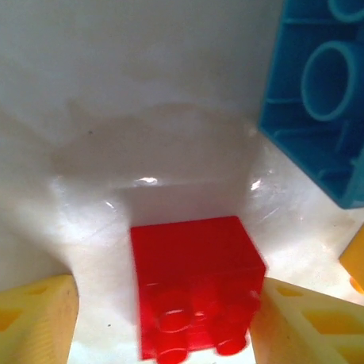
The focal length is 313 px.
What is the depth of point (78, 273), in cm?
9.1
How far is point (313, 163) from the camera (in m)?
0.057
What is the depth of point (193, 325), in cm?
7.8
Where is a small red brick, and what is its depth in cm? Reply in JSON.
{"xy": [193, 276], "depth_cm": 7.1}
